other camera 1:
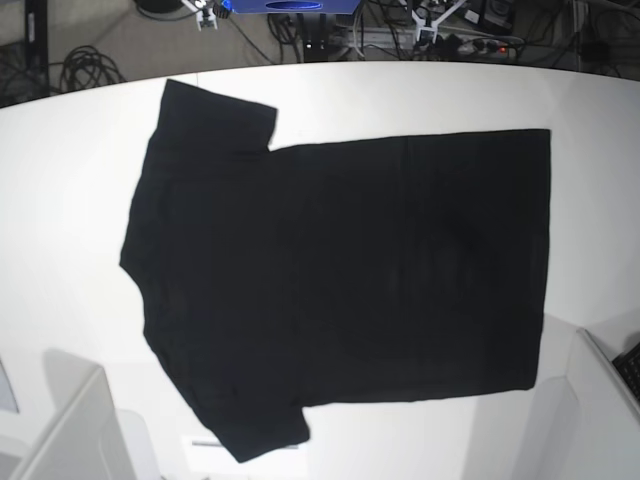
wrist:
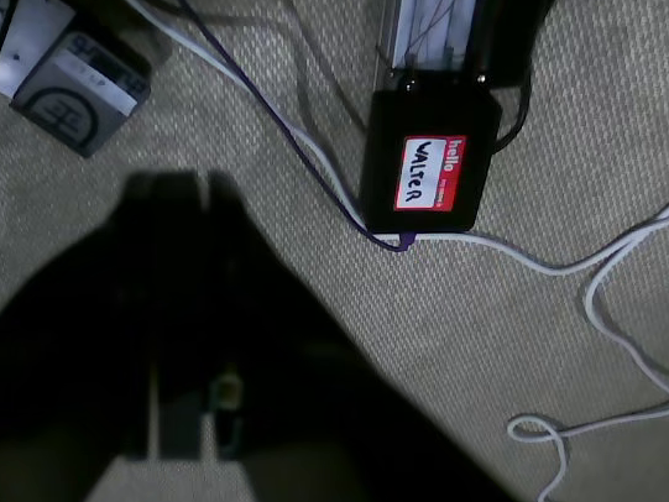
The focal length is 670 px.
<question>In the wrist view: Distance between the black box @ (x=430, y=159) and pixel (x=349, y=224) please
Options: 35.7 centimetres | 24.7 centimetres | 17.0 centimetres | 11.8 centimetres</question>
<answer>17.0 centimetres</answer>
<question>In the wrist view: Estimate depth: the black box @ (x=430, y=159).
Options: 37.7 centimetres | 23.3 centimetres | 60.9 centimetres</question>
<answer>60.9 centimetres</answer>
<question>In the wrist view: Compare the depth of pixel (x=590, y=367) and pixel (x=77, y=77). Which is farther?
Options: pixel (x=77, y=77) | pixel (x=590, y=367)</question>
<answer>pixel (x=590, y=367)</answer>
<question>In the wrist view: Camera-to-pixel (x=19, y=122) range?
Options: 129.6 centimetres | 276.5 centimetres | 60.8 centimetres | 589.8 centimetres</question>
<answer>60.8 centimetres</answer>
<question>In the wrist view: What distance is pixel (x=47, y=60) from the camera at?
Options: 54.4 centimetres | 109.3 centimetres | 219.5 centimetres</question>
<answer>54.4 centimetres</answer>
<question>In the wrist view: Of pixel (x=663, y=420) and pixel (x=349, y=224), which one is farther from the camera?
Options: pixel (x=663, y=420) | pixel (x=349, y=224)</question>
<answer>pixel (x=663, y=420)</answer>
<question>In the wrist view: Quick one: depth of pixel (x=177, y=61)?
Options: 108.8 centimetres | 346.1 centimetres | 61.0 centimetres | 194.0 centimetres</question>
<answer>61.0 centimetres</answer>
